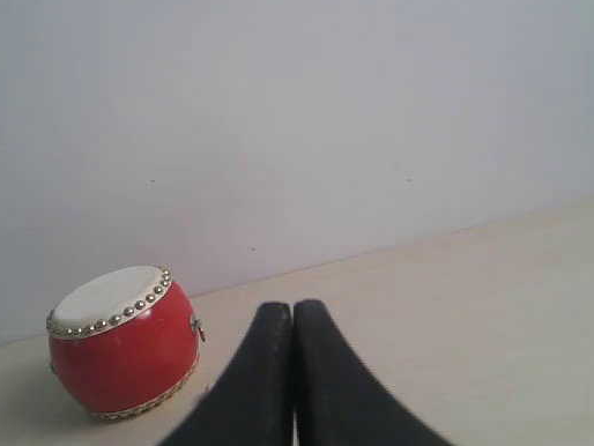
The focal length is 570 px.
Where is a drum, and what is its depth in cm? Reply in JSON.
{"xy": [124, 332], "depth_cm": 50.5}
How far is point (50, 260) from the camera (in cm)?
73.5
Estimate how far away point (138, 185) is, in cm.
69.7
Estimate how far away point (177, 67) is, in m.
0.647
